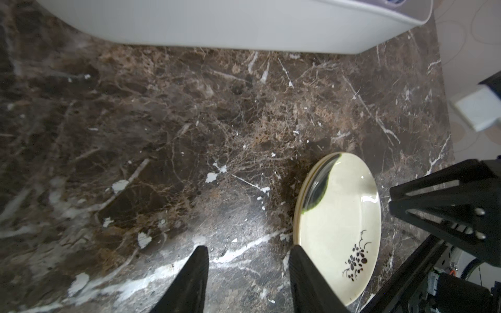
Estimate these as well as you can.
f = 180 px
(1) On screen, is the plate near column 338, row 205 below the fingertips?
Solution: no
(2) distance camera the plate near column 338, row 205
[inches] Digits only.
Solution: 8.6
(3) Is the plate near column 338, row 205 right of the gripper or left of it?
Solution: right
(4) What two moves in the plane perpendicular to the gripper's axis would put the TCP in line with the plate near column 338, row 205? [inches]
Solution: right by 4.4, then down by 2.4
